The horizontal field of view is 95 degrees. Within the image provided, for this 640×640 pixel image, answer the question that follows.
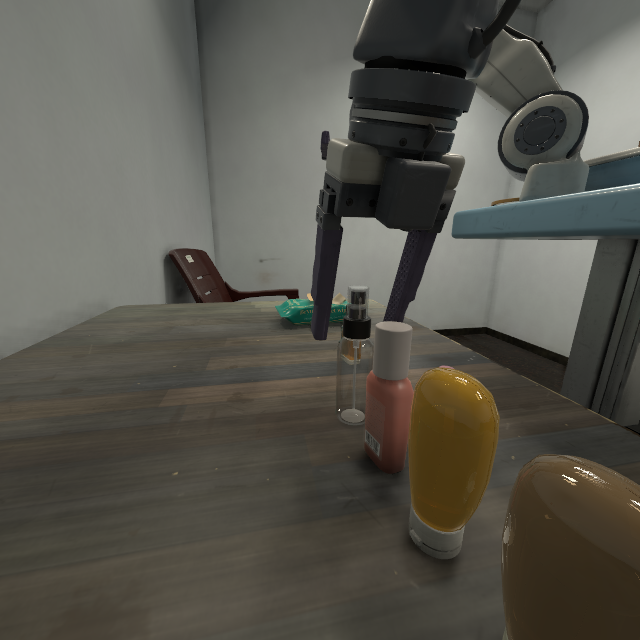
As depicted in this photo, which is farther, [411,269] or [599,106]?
[599,106]

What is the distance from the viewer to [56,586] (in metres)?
0.14

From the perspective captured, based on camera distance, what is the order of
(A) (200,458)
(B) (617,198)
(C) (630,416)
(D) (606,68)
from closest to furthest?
(A) (200,458) < (B) (617,198) < (C) (630,416) < (D) (606,68)

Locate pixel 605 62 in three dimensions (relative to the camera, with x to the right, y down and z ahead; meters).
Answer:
(1.872, -1.688, 1.902)

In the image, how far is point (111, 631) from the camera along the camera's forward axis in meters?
0.13

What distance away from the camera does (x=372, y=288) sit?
8.678ft

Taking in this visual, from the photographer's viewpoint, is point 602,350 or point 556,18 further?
point 556,18

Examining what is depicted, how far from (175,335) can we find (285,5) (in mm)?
2630

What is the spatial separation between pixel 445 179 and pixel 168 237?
4.366ft

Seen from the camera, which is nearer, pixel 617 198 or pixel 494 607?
pixel 494 607

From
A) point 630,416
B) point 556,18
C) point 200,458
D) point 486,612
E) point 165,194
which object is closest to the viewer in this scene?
point 486,612

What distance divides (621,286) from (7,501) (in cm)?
79.9

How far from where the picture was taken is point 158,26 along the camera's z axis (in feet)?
3.98

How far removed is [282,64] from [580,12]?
2120 millimetres

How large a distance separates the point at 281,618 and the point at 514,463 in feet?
0.65

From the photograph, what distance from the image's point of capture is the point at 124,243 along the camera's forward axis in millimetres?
862

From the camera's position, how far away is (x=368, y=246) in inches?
99.93

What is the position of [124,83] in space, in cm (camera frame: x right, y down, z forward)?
(-60.4, -73.0, 89.6)

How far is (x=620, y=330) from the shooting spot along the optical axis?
1.622 ft

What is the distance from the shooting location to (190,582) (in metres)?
0.15

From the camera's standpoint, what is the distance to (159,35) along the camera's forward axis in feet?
4.01

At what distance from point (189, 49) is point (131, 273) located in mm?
1692

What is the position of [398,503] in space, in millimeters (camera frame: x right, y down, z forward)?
(52, 122, 193)
